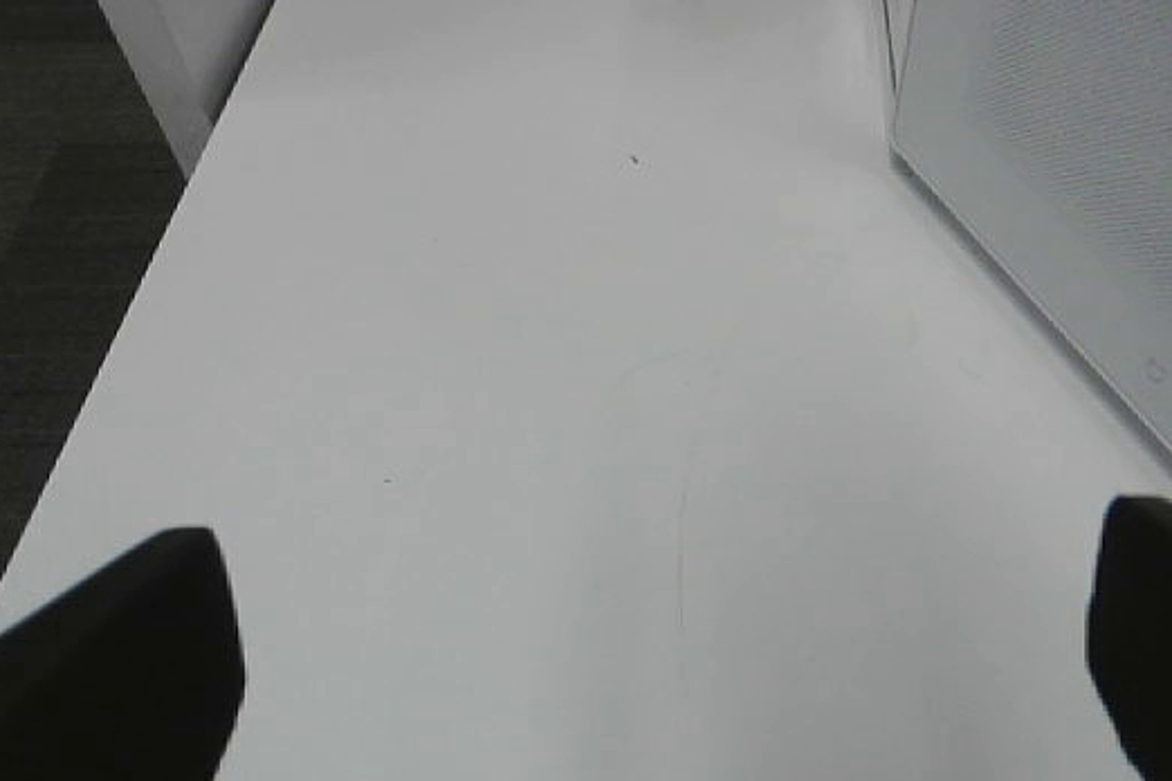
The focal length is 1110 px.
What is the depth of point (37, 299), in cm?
150.1
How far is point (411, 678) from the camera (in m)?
0.382
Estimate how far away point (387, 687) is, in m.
0.380
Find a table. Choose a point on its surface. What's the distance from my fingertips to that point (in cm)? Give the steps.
Where the fingertips would meet: pixel (666, 669), depth ≈ 12.1 cm
Table: pixel (517, 340), depth ≈ 47.8 cm
Ahead = object depth - fingertip depth = 47.8 - 12.1 = 35.7 cm
Right of the fingertips ≈ -6.5 cm
Down from the fingertips ≈ -4.8 cm
Total distance = √(ahead² + right² + down²) = √(35.7² + (-6.5)² + (-4.8)²) = 36.6 cm
